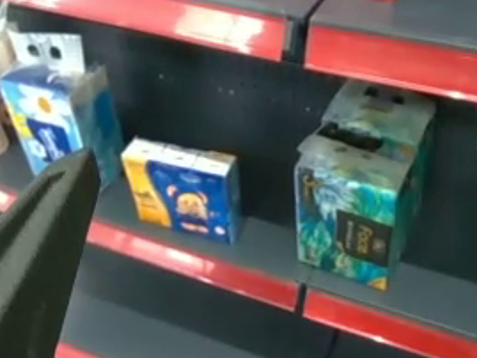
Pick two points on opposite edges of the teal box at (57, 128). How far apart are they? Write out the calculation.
Physical size ≈ 14.9 cm
Edges: (20, 138), (116, 113)
Size in the image = √((116 − 20)² + (138 − 113)²) = 99 px
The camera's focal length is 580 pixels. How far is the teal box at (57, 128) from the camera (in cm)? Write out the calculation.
Depth = focal length × physical size ÷ size in the image = 580 × 14.9 ÷ 99 = 87.3 cm
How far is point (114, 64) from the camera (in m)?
1.036
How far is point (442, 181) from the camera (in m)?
0.914
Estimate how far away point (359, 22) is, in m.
0.528
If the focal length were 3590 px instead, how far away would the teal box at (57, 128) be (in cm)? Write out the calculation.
Depth = focal length × physical size ÷ size in the image = 3590 × 14.9 ÷ 99 = 540.3 cm
